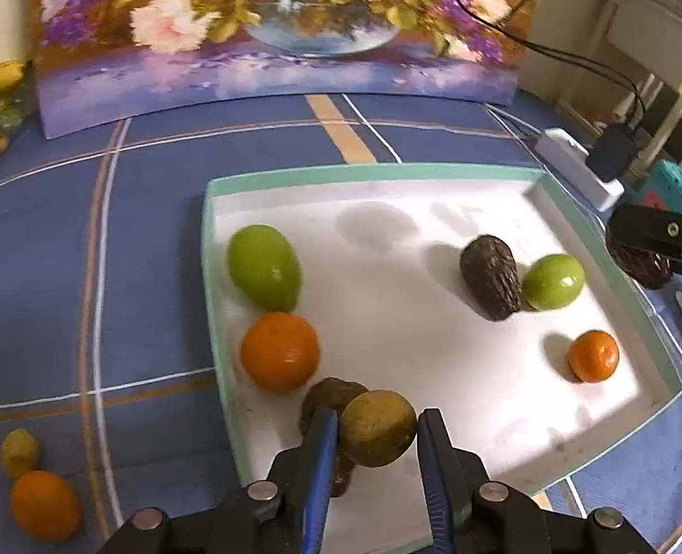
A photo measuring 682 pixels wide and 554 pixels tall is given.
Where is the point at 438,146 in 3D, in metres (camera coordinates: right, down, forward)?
(0.094, -0.132, 0.359)

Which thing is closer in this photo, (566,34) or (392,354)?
(392,354)

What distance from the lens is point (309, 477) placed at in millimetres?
76

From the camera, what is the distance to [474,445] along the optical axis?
0.183 meters

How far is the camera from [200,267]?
0.231 metres

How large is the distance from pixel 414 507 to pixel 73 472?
17.7 centimetres

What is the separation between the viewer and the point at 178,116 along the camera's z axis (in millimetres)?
340

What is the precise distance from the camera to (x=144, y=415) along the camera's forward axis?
0.171 metres

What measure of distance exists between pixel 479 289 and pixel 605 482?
6.09 inches

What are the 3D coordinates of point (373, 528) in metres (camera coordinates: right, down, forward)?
(0.013, 0.117, 0.151)

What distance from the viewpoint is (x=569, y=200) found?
29.4 centimetres

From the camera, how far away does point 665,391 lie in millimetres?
206

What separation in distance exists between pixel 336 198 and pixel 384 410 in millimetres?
196

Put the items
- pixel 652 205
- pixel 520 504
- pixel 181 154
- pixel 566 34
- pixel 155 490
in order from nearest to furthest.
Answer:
pixel 520 504 → pixel 155 490 → pixel 181 154 → pixel 652 205 → pixel 566 34

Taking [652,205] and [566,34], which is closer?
[652,205]

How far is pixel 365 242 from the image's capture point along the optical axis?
260 millimetres

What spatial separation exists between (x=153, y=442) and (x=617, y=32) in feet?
2.549

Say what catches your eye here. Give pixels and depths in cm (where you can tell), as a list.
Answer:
- white tray (533,377): 21.4 cm
- brown fruit (326,397): 16.4 cm
- dark wrinkled fruit (489,276): 22.7 cm
- round olive-brown fruit (377,427): 10.5 cm
- green fruit (263,266): 19.7 cm
- small yellow fruit (19,452)
